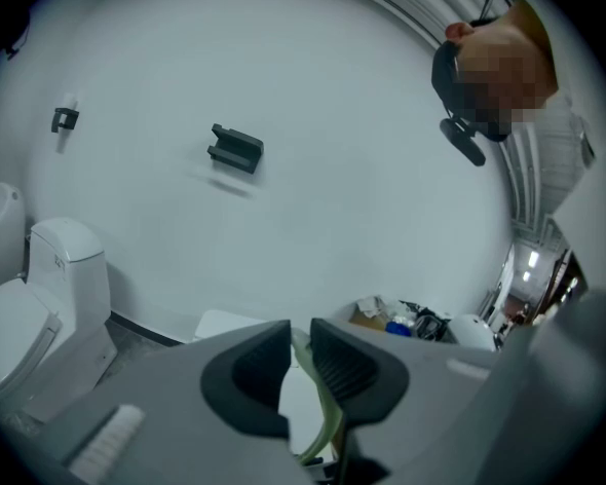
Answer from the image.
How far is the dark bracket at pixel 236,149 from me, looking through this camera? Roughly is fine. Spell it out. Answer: nineteen inches
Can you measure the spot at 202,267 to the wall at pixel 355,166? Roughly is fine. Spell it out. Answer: thirty-one inches
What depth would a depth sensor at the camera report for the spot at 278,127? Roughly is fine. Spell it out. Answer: twenty inches
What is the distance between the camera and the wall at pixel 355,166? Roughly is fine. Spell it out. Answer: twenty-three inches
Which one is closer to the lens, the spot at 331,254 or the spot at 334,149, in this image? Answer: the spot at 334,149
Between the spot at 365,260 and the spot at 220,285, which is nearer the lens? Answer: the spot at 220,285
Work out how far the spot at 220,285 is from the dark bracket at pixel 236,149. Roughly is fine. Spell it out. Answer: twenty-two inches
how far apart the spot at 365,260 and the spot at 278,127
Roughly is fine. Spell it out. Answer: twenty-seven inches
